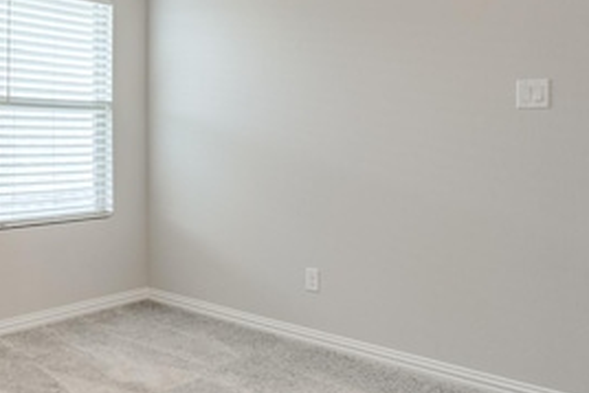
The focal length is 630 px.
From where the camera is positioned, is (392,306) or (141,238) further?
(141,238)

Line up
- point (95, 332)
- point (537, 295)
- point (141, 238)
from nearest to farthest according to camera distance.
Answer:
point (537, 295) < point (95, 332) < point (141, 238)

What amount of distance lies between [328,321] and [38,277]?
5.76 feet

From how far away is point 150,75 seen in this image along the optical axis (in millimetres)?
4355

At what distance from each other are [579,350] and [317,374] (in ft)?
3.69

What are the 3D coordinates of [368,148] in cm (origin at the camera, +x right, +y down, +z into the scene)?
(36, -26, 347)

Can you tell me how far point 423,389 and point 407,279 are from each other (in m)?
0.53

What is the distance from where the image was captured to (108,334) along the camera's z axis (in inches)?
143

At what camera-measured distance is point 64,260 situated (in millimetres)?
3881

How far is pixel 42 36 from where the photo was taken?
3672 mm

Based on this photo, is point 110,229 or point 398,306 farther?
point 110,229

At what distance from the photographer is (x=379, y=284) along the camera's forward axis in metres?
3.49

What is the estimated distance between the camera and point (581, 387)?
300cm

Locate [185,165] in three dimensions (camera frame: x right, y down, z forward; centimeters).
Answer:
(-75, -21, 421)

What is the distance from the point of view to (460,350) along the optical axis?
10.8ft

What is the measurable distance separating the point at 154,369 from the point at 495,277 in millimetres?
1672

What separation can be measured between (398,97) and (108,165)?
1.98m

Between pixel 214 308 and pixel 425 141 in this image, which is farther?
pixel 214 308

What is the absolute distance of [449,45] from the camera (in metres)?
3.20

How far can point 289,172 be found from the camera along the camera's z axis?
375 cm

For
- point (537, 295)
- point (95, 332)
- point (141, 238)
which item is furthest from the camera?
point (141, 238)

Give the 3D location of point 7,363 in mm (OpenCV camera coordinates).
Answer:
(-1473, 860, 3078)

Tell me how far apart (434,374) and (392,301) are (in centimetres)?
39
